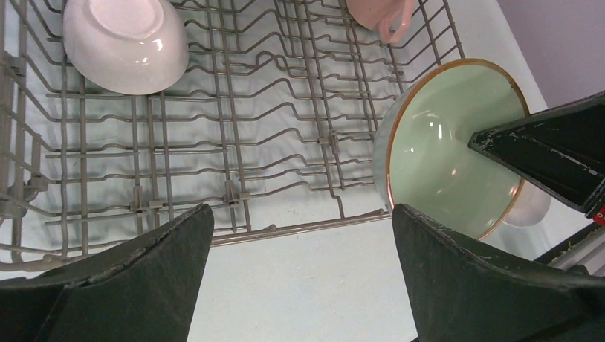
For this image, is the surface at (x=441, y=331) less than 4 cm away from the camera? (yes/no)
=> No
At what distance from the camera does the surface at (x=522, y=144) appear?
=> 20.8 cm
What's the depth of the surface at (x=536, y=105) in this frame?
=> 58.4 cm
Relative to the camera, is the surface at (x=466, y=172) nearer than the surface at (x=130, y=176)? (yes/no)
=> Yes
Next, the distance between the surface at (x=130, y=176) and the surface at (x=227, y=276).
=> 13.3 cm
